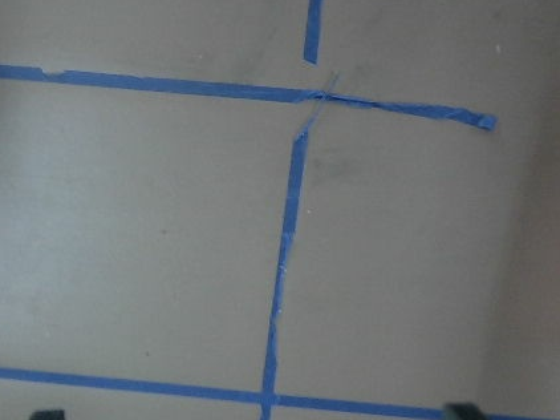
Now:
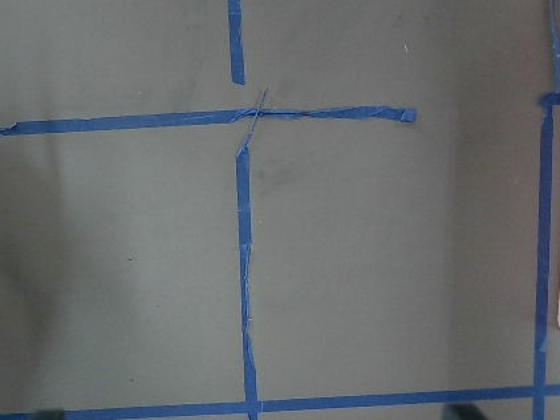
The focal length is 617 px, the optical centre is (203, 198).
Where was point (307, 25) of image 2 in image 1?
[394, 8]
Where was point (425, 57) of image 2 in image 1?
[516, 62]
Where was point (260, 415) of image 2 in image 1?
[274, 408]
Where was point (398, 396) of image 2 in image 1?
[420, 411]
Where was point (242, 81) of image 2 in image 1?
[313, 60]
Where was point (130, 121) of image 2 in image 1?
[186, 85]
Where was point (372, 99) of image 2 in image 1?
[450, 98]
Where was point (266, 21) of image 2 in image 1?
out of view
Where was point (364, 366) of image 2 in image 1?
[390, 375]
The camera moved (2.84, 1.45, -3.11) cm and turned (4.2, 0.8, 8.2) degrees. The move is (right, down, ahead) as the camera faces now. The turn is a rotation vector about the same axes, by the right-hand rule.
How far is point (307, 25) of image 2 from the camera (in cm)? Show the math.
Match in image 1: (394, 8)
Lens distortion: small
Without the rotation = (394, 8) rotated by (-4.2, -0.8, -8.2) degrees = (356, 33)
Parallax in x = 356 - 307 = 49 px
Pixels from centre = 356 - 203 = 153 px
Depth = (focal length * move right - pixels from centre * move ahead) / parallax = (617 * 2.84 - 153 * (-3.11)) / 49 = (1752.28 - (-475.83)) / 49 = 2228.11 / 49 = 45.5 cm
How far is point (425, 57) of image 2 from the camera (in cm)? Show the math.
Match in image 1: (516, 62)
Lens distortion: small
Without the rotation = (516, 62) rotated by (-4.2, -0.8, -8.2) degrees = (482, 68)
Parallax in x = 482 - 425 = 57 px
Pixels from centre = 482 - 203 = 279 px
Depth = (focal length * move right - pixels from centre * move ahead) / parallax = (617 * 2.84 - 279 * (-3.11)) / 57 = (1752.28 - (-867.69)) / 57 = 2619.97 / 57 = 46.0 cm
